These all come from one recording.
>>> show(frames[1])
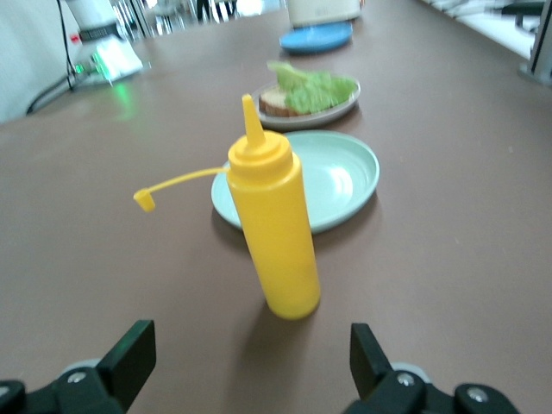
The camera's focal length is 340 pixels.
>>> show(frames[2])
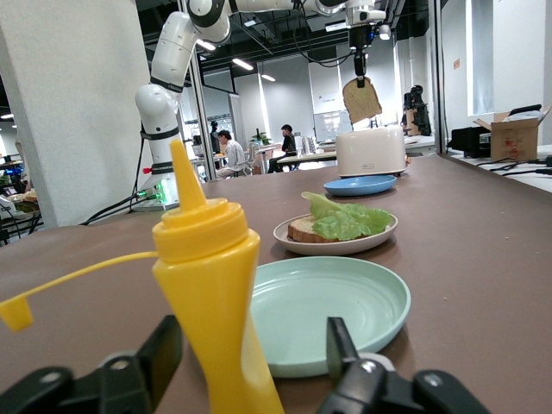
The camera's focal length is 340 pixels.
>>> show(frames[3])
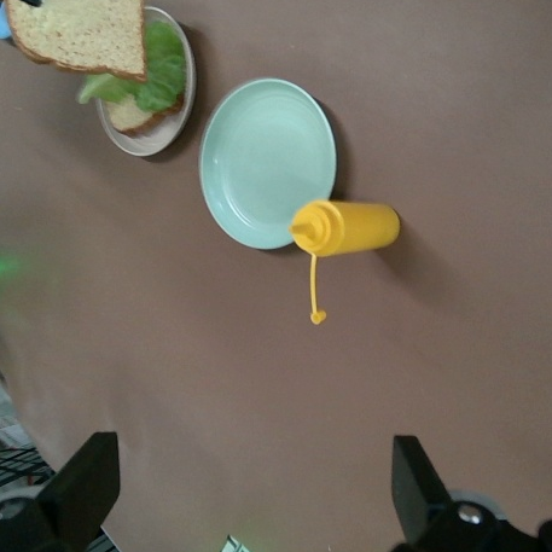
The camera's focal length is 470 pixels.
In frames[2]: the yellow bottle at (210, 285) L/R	Left
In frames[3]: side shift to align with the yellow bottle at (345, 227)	Right: 60 mm
